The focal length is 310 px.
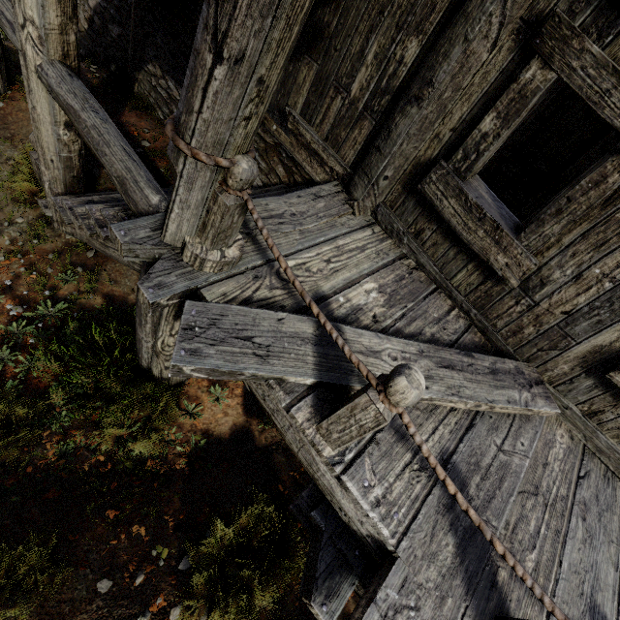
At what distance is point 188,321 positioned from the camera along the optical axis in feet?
6.57

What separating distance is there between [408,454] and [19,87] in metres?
7.05

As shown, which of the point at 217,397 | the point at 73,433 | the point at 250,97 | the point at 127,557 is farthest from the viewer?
the point at 217,397

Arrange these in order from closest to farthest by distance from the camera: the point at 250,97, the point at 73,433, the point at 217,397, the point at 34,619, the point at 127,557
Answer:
the point at 250,97
the point at 34,619
the point at 127,557
the point at 73,433
the point at 217,397

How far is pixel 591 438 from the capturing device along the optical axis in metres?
3.01

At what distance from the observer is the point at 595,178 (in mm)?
2385

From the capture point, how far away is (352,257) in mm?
3092

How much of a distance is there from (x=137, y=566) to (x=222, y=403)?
5.81ft

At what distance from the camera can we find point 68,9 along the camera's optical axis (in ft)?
8.42

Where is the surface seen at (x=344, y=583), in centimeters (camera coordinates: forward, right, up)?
(202, 22, -178)

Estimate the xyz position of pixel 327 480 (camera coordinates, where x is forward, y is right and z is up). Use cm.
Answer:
(200, 12, -110)

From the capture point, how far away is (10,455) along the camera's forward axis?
2.94 meters

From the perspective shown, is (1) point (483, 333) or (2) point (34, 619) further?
(1) point (483, 333)

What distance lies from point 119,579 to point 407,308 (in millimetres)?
3421

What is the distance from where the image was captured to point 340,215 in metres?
3.34

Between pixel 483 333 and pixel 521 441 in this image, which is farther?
pixel 483 333

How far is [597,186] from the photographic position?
239 cm

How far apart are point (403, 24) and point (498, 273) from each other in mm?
2436

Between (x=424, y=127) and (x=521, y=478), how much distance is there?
316 centimetres

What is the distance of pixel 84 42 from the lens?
20.9 ft

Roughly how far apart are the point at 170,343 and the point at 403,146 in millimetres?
3001

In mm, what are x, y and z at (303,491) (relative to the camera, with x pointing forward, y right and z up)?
(2283, -46, -1338)

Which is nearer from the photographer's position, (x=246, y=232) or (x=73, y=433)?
(x=246, y=232)
